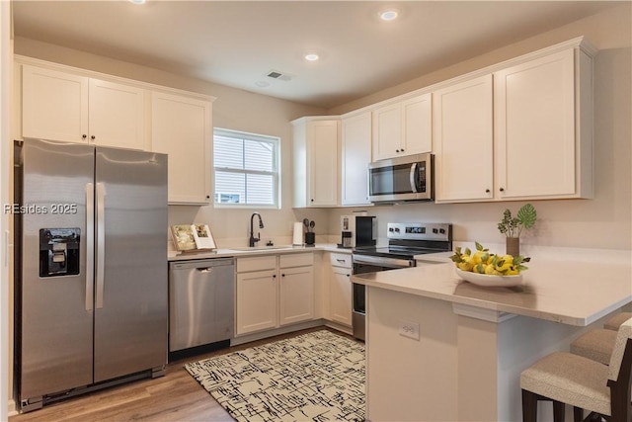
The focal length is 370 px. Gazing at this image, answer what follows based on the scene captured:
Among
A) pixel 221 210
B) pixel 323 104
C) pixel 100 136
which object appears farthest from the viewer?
pixel 323 104

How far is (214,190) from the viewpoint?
4145 millimetres

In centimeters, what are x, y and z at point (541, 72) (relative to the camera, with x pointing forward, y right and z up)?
(271, 163, 100)

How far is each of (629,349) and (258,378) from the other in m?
2.34

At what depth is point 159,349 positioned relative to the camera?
2918 millimetres

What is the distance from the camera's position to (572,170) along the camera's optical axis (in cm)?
255

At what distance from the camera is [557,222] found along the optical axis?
9.53 feet

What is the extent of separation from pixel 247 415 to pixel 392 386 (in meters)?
1.01

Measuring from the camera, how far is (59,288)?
99.2 inches

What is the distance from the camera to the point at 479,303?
141 centimetres

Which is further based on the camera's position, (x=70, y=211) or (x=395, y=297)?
(x=70, y=211)

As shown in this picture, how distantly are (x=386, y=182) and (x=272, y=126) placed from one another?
65.5 inches

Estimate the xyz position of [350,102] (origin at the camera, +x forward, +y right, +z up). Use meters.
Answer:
(4.80, 0.44, 1.40)

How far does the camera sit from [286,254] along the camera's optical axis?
12.8ft

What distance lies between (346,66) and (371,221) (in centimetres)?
169

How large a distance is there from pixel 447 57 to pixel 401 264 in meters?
1.95

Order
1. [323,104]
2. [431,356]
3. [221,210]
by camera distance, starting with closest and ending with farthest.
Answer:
[431,356] < [221,210] < [323,104]

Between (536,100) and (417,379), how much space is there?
2.19 metres

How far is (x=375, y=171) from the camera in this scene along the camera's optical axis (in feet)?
12.8

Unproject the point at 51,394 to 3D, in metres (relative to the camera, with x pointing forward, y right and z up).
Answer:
(2.52, -1.78, -1.24)

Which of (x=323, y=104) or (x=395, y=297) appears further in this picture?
(x=323, y=104)

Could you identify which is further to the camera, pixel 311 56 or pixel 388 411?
pixel 311 56

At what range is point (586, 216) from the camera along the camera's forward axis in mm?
2760
